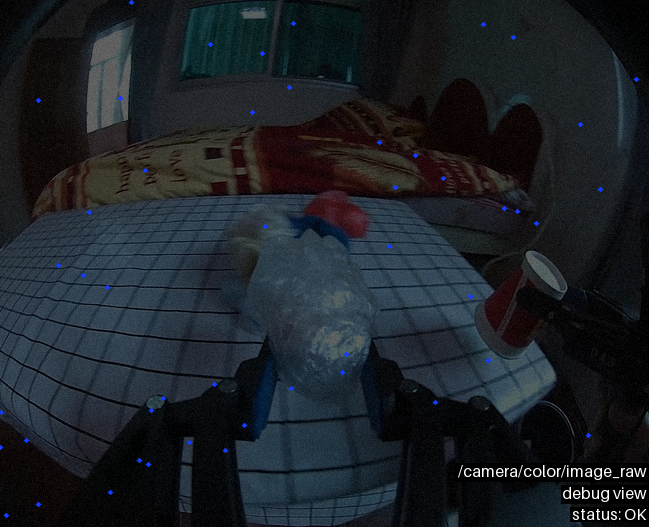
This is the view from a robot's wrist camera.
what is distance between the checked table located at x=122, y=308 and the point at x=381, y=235 Approx. 0.397 meters
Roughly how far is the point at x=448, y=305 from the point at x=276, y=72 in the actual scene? Approx. 2.088 meters
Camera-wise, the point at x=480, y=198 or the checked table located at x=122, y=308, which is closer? The checked table located at x=122, y=308
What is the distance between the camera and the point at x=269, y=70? Approx. 1.421 meters
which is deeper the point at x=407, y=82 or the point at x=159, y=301 The point at x=407, y=82
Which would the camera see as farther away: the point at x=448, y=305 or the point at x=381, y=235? The point at x=381, y=235
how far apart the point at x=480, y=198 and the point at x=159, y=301 Approx. 0.888 meters
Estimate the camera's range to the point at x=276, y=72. Approx. 1.454 meters
